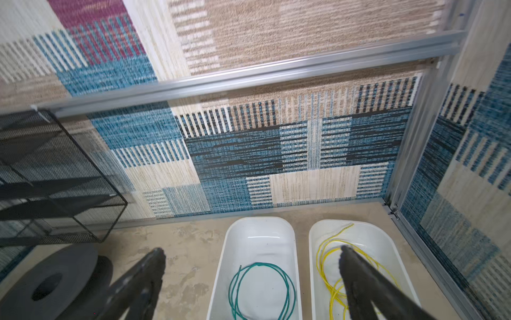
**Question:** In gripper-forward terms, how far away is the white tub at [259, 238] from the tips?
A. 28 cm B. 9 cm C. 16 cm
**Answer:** A. 28 cm

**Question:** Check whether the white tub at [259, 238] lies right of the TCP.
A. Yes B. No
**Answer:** A. Yes

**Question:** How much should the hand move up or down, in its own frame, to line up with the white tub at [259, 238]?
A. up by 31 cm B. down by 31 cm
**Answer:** B. down by 31 cm

